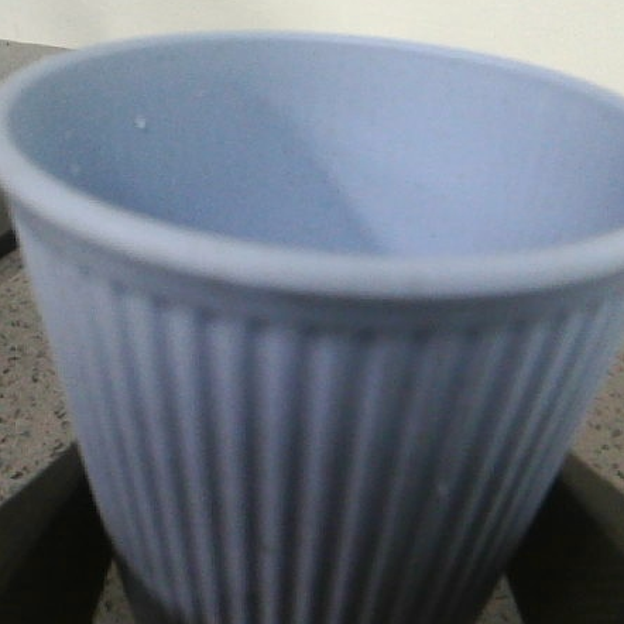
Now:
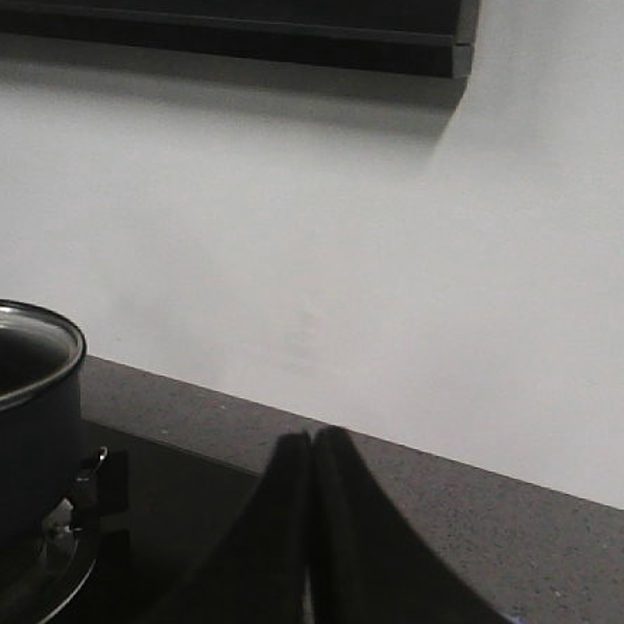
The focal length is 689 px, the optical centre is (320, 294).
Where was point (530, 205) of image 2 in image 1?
out of view
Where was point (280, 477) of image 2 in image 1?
on the gripper
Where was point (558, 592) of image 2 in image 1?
hidden
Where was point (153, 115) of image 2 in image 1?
out of view
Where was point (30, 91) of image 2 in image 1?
out of view
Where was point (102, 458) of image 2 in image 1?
out of view
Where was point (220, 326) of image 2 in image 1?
out of view
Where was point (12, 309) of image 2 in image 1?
out of view
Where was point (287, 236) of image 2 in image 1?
out of view
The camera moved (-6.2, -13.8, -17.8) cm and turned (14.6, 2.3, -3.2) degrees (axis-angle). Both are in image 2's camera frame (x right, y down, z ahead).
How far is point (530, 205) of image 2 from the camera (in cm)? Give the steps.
Match in image 1: out of view, so can't triangulate
Depth ≈ 50.9 cm
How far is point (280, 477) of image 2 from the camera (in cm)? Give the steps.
Match in image 1: it moves with the camera, so can't triangulate
Depth ≈ 9.2 cm
